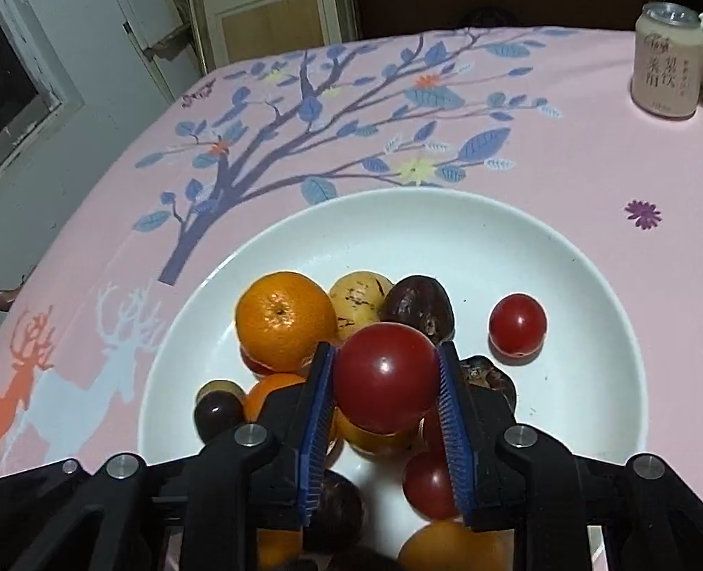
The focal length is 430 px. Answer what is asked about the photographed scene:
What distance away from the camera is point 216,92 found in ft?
1.778

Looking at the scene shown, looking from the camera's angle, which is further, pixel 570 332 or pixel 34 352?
pixel 34 352

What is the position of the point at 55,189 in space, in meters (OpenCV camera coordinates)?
(-0.940, -0.272, 1.101)

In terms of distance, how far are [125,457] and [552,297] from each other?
0.201 metres

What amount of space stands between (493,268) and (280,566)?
0.185 meters

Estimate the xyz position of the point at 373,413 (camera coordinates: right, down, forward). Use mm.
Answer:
(5, 33, 108)

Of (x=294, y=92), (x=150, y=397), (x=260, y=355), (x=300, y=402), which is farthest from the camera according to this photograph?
(x=294, y=92)

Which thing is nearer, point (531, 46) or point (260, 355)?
point (260, 355)

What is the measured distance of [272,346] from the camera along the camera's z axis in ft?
0.618

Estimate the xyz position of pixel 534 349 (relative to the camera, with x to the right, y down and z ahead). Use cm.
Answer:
(8.6, 3.2, 19.1)

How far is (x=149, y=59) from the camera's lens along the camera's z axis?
125.2 centimetres

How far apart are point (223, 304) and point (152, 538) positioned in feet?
0.670

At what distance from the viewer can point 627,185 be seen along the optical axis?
0.252 metres

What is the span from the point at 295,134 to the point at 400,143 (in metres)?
0.115

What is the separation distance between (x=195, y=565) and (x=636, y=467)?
7.9 cm

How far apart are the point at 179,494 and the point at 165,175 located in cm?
43.0

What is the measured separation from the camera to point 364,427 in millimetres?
113

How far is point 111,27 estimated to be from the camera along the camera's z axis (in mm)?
1080

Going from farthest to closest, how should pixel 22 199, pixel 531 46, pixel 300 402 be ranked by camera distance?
pixel 22 199, pixel 531 46, pixel 300 402

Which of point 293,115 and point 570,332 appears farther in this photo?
point 293,115

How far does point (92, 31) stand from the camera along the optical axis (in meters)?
1.030

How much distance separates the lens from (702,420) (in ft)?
0.504

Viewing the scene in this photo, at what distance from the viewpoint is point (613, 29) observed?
2.725ft
